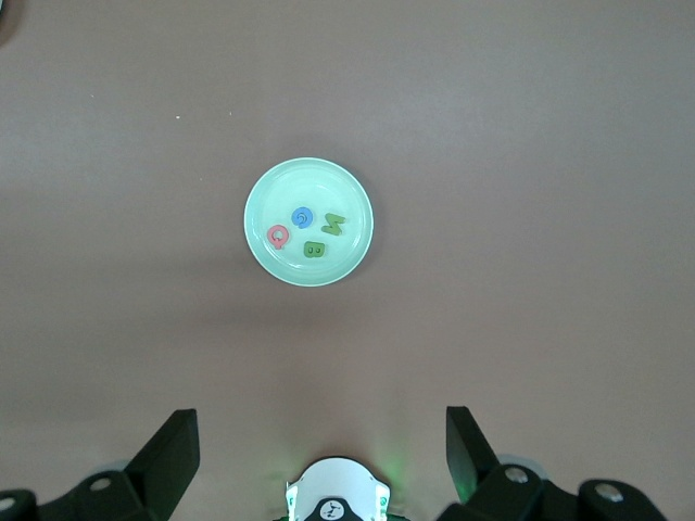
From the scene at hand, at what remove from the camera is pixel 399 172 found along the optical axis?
2.130 ft

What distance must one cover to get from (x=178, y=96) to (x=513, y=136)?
51.1cm

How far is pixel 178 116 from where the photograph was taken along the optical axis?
64.1cm

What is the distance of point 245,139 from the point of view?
2.117 ft

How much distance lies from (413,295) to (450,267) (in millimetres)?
75

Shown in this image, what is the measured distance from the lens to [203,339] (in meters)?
0.713

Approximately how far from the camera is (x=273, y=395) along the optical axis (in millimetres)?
731

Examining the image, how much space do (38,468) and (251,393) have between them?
17.18 inches

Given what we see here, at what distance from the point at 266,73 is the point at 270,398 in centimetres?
53.3

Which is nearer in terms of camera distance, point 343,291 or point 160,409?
point 343,291

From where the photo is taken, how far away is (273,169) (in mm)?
629

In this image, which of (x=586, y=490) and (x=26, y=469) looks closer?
(x=586, y=490)

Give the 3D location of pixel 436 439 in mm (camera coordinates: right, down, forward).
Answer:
(152, 313, 741)

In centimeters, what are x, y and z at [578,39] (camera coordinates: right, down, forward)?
(33.1, -32.3, 60.4)

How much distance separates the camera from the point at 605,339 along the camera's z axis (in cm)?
69.5

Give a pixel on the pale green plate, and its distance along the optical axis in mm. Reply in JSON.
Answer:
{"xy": [267, 255], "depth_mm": 667}

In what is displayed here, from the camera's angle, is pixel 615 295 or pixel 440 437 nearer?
pixel 615 295

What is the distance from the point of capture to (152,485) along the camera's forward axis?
11.5 centimetres
